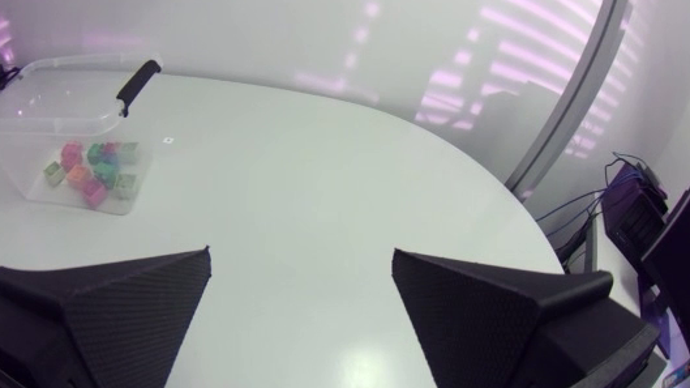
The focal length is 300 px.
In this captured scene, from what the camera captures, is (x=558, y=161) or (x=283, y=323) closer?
(x=283, y=323)

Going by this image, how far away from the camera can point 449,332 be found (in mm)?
71

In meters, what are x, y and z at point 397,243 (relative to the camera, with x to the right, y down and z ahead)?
(0.080, 0.075, 0.441)

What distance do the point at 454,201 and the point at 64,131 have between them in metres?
0.614

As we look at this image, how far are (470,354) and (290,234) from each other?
35.7cm

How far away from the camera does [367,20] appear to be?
23.00 inches

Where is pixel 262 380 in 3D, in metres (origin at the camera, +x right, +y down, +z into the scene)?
(-0.079, 0.198, 0.260)

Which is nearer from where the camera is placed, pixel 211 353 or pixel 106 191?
pixel 211 353

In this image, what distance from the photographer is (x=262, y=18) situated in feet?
1.849

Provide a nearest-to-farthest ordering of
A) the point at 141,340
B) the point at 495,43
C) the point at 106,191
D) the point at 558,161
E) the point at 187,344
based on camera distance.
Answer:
the point at 141,340 < the point at 187,344 < the point at 106,191 < the point at 495,43 < the point at 558,161

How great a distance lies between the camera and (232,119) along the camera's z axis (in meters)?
0.545

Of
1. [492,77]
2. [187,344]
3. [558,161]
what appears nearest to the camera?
[187,344]

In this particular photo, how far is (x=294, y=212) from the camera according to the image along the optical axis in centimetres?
43.0

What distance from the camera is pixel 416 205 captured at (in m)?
0.513

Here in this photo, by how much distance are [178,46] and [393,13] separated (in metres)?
0.523

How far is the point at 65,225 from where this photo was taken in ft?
0.922

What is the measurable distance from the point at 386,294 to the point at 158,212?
0.334 meters

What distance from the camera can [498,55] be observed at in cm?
64.2

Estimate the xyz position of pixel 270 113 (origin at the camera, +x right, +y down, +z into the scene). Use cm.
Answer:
(-15.4, -17.0, 59.2)

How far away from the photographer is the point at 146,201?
360mm

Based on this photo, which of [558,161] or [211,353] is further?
[558,161]

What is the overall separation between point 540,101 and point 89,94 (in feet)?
3.608

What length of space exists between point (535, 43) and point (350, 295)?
0.779 meters
